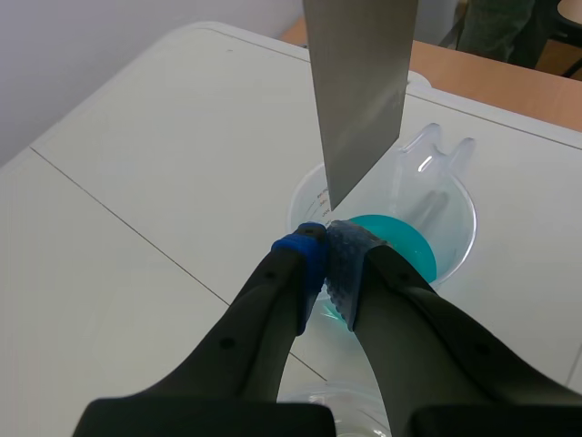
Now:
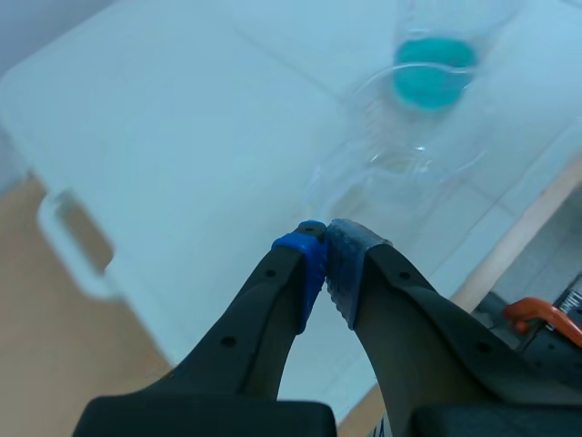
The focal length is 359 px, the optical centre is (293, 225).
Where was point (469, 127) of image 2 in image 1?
hidden
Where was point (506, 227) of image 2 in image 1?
out of view
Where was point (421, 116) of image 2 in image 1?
hidden
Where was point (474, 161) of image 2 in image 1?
hidden
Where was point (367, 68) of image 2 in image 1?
hidden
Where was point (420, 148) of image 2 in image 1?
hidden
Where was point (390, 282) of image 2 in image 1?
on the gripper
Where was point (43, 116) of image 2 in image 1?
out of view
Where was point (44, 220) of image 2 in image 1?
out of view
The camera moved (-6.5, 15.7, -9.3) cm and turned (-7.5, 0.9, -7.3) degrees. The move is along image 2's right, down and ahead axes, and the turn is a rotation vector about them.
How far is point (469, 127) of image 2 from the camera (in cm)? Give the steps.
Match in image 1: hidden, so can't triangulate
Depth ≈ 33.2 cm
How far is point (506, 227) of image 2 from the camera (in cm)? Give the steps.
Match in image 1: out of view, so can't triangulate
Depth ≈ 28.9 cm
